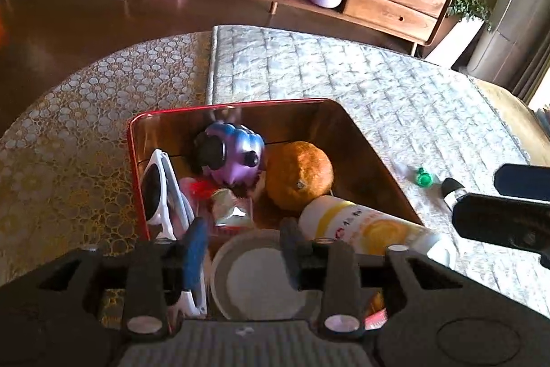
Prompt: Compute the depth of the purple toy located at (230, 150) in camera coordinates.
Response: 240 mm

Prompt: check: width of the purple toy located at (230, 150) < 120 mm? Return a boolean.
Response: True

